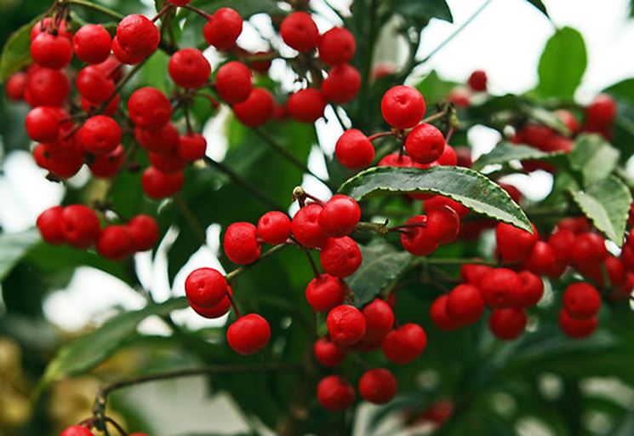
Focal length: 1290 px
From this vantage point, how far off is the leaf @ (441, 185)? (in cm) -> about 23.5 centimeters
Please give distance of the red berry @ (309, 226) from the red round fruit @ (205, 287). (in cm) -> about 2.4 centimeters
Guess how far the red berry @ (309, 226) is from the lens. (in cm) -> about 23.6 centimeters
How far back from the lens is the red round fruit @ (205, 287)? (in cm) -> about 24.3 centimeters
